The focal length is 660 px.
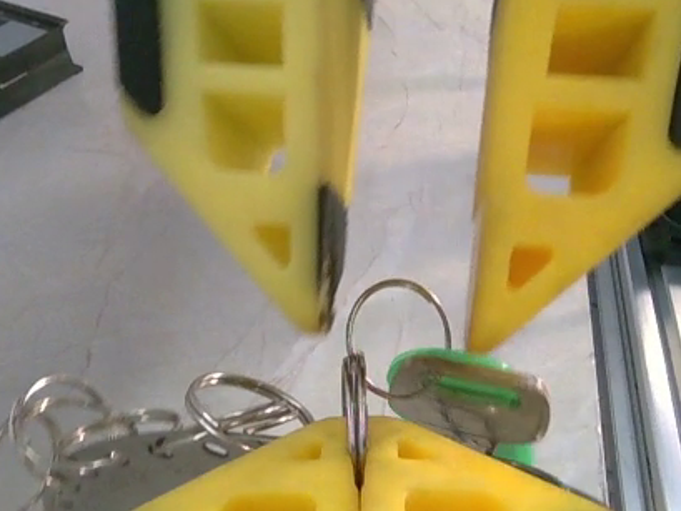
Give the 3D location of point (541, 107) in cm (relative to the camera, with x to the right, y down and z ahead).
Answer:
(2.3, -1.7, 7.3)

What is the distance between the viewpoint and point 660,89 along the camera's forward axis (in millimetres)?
70

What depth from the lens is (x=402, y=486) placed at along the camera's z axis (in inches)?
2.88

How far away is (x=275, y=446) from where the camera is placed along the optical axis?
83 mm

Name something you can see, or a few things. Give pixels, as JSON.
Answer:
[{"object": "thin wire ring", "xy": [355, 391]}]

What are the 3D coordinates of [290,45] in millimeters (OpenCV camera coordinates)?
(-6, -25, 75)

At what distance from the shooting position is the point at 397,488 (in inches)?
2.86

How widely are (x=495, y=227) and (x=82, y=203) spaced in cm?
36.2

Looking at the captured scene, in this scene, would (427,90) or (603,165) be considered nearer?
(603,165)

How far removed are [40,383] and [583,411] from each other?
0.24m

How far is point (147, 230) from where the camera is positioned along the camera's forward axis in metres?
0.38

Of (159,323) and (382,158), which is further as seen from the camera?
(382,158)

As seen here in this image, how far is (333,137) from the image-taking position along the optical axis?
0.275 feet

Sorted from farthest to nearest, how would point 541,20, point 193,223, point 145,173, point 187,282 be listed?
point 145,173, point 193,223, point 187,282, point 541,20

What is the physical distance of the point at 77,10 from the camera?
58.0 cm

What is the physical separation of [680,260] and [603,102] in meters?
0.31

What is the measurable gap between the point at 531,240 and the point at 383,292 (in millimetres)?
262

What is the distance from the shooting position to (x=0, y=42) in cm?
45.6
